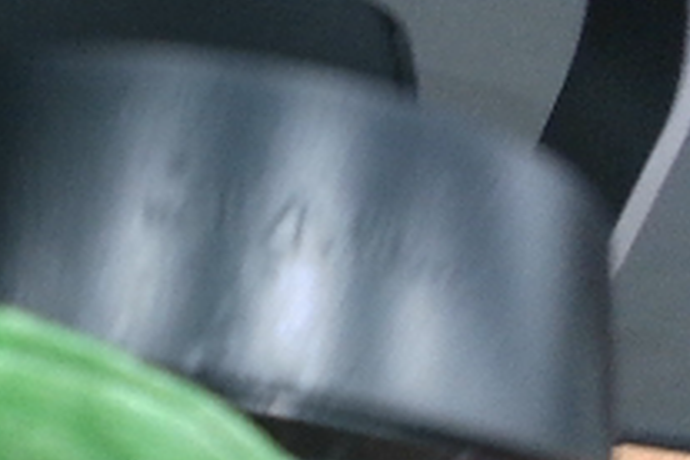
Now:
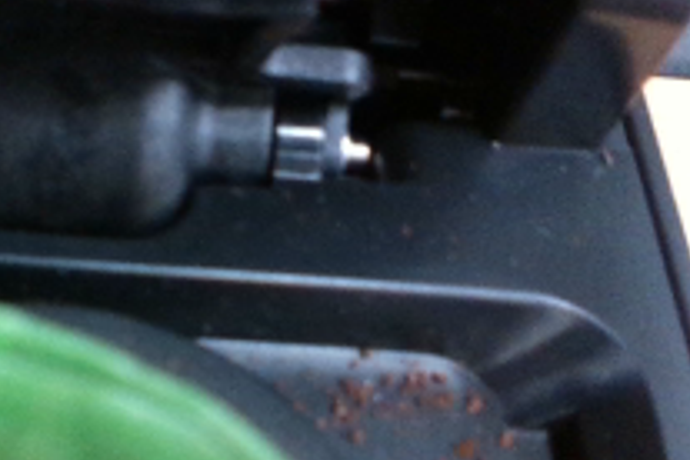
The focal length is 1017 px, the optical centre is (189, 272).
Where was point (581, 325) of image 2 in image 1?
out of view
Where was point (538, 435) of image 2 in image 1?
out of view
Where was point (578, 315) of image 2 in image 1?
out of view
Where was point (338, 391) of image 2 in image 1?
out of view
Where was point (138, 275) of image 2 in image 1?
out of view
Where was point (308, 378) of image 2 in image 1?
out of view
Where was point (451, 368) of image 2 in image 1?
out of view
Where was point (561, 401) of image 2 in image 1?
out of view
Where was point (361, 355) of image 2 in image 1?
out of view
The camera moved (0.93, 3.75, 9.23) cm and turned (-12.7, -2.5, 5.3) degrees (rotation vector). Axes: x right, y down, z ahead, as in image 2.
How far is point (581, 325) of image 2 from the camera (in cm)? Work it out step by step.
Same point in image 1: out of view, so can't triangulate
Depth ≈ 9.3 cm
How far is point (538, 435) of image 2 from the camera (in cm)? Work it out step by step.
Same point in image 1: out of view, so can't triangulate
Depth ≈ 9.7 cm
